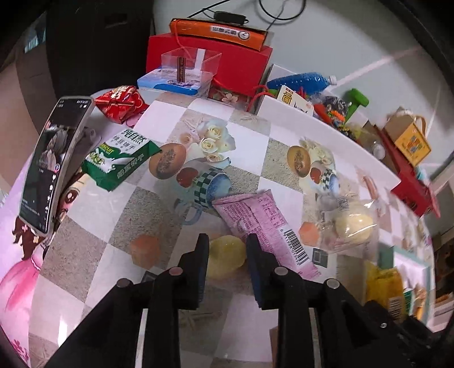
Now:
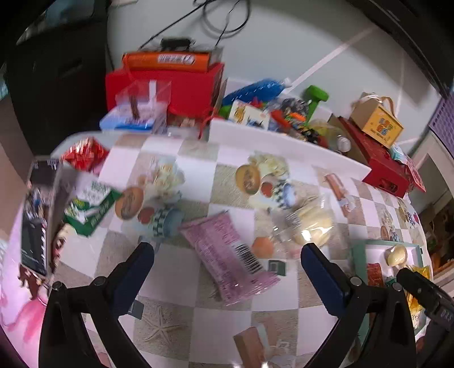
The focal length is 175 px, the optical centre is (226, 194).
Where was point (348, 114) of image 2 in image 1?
[382, 125]
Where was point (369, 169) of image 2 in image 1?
[399, 181]
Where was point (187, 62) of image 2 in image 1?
[242, 37]
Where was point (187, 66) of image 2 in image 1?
[241, 41]
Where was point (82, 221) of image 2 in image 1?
[107, 170]
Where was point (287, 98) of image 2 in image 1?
[329, 96]
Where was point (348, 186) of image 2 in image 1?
[381, 192]
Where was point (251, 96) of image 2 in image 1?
[297, 85]
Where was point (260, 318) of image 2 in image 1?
hidden
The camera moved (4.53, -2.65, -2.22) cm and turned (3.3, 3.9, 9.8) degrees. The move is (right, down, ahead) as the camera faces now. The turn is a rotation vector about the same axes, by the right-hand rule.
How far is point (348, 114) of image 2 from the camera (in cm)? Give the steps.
Match in image 1: (382, 125)
Lens distortion: too large to triangulate
Depth by eye ≈ 50.0 cm
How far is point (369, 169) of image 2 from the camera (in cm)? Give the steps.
Match in image 1: (399, 181)
Lens distortion: too large to triangulate
Depth by eye ≈ 32.8 cm
